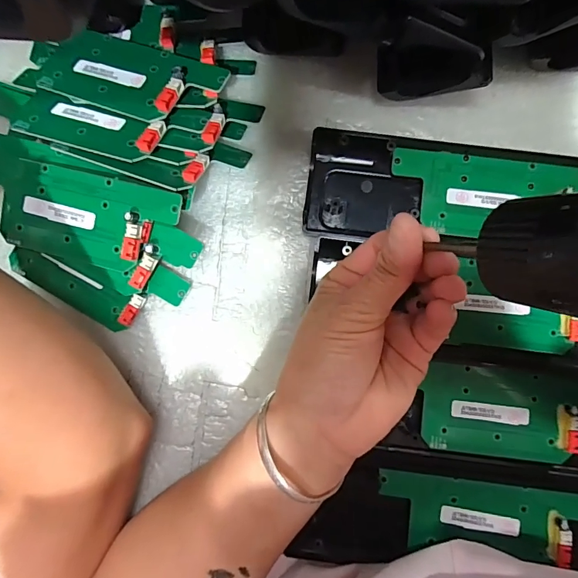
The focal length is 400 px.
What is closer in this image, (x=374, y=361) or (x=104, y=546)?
(x=374, y=361)

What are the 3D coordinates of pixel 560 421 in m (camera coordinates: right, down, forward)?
(0.172, 0.084, 0.251)

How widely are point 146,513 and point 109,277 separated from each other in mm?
143

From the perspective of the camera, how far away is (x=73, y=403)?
206mm

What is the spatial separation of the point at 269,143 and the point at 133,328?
0.16 m

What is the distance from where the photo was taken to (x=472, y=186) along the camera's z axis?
0.841ft

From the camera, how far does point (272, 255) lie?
0.892 ft

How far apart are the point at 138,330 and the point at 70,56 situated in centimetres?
18.5

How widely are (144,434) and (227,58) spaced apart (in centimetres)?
25.6

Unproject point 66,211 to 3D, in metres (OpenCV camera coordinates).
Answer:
(-0.139, -0.048, 0.251)

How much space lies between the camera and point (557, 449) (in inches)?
9.88

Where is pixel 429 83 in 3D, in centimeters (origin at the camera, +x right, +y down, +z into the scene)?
(9.0, -13.1, 24.4)

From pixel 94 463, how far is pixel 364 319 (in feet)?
0.54

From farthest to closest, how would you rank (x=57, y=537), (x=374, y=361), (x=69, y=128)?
(x=69, y=128)
(x=57, y=537)
(x=374, y=361)

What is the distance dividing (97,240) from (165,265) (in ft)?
0.15

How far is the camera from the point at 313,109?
0.892 ft

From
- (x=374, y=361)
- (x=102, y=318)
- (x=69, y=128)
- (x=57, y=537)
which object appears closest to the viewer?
(x=374, y=361)

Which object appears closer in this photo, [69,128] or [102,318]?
[69,128]

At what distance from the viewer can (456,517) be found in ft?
0.83

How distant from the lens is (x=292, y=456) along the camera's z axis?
190 mm

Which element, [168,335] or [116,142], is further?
[168,335]

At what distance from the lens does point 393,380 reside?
0.642 ft

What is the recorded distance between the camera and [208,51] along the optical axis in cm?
25.3
